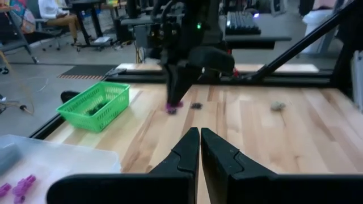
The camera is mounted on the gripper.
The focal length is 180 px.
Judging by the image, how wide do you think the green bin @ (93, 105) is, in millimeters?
I'd put it at 167 mm.
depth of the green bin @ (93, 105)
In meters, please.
0.514 m or so.
